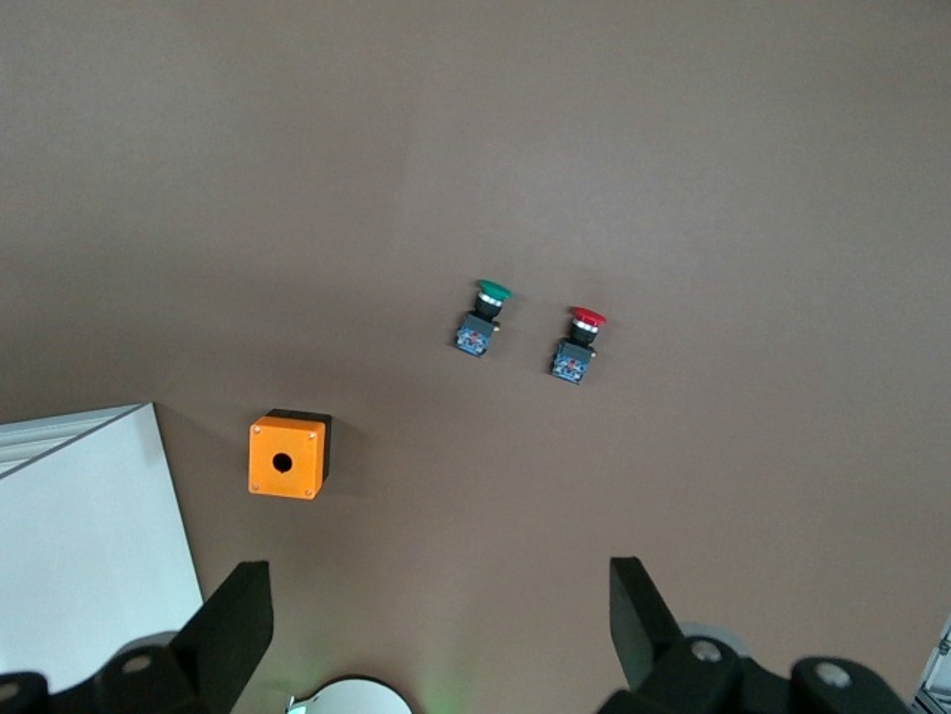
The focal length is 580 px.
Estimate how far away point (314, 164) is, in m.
0.615
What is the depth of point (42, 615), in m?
0.466
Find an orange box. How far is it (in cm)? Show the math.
Pixel: (289, 461)
Edges: (250, 451), (327, 456)
Span in the image = √((327 - 250)² + (456 - 451)²) = 77 px
Actual span ≈ 8.1 cm
Distance = focal length × actual span / span in the image = 580 × 8.1 / 77 = 61.0 cm
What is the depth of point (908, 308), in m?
0.634
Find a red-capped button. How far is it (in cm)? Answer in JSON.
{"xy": [583, 313], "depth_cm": 62.3}
